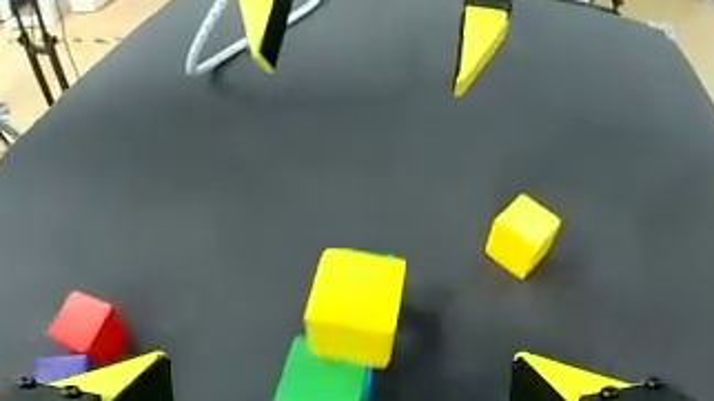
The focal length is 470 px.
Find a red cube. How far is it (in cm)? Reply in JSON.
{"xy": [89, 328], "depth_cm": 20.4}
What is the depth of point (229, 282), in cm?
26.3
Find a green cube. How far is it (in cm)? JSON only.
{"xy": [315, 388], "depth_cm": 16.2}
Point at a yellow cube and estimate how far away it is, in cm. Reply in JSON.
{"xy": [355, 295], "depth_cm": 15.7}
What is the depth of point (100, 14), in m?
2.410
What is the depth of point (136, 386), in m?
0.083
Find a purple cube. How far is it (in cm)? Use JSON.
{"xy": [49, 368], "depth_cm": 18.6}
